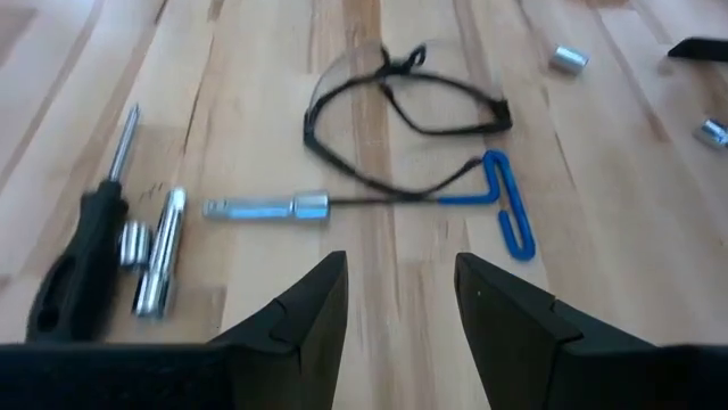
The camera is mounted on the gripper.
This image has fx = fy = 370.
- From the camera's view, which side of the small silver metal cylinder at (152, 296) should you push, right or left, to slide it toward the blue-handled hex key at (496, 161)?
- Left
- Is the small silver metal cylinder at (152, 296)'s center x pixel coordinate greater than the blue-handled hex key at (496, 161)'s?
- No
